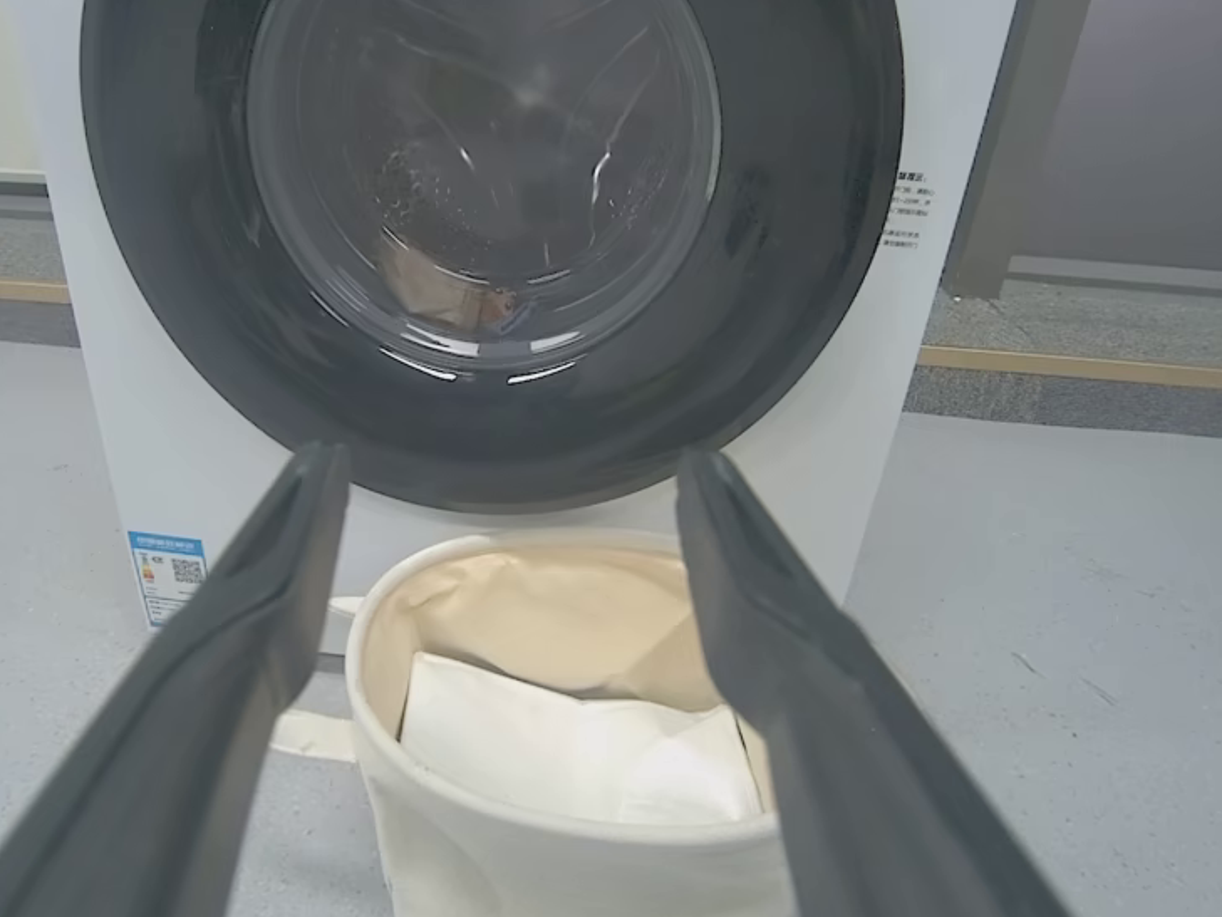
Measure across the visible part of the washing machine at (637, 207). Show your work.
Actual span ≈ 58.9 cm
Edges: (52, 207), (956, 207)
Span in pixels = 956 − 52 = 904 px
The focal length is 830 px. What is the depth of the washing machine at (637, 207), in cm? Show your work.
Distance = focal length × actual span / span in pixels = 830 × 58.9 / 904 = 54.1 cm
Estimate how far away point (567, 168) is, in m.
0.541
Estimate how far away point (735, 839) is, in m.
0.397
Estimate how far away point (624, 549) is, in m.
0.620
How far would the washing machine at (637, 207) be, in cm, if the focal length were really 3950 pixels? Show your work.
Distance = focal length × actual span / span in pixels = 3950 × 58.9 / 904 = 257.4 cm
